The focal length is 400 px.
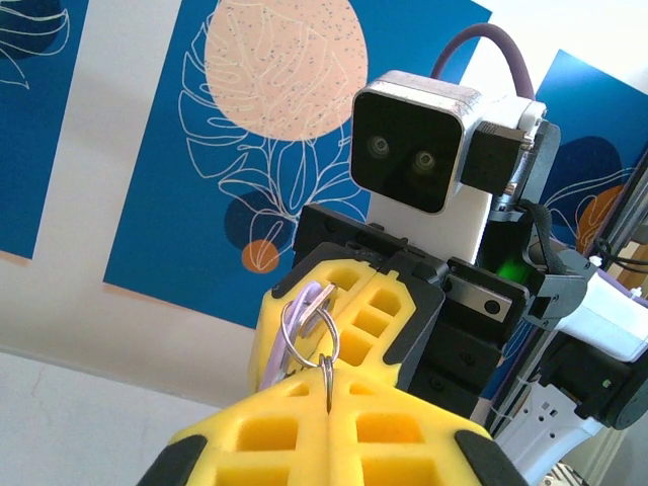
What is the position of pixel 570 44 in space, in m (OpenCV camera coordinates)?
(0.381, -0.307, 0.610)

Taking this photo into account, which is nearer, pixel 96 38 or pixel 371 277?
pixel 371 277

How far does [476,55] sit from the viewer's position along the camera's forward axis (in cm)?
60.1

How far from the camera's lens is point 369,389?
8.0 centimetres

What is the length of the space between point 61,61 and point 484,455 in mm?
688

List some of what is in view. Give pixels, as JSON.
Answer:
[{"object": "small wire ring", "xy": [305, 342]}]

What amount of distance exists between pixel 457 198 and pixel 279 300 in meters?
0.079

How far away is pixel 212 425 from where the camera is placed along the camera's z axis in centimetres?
6.7

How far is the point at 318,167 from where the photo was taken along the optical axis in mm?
631

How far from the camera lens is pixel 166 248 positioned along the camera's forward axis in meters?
0.647

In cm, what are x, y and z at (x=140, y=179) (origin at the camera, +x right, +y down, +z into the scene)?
(-28.4, -9.6, 61.0)

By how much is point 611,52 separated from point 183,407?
2.905ft

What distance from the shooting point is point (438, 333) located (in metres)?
0.167

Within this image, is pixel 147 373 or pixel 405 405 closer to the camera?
pixel 405 405

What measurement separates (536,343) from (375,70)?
1.907 feet

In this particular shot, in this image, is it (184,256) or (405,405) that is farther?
(184,256)

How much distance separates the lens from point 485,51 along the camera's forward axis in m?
0.601

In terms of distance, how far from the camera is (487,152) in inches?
5.32
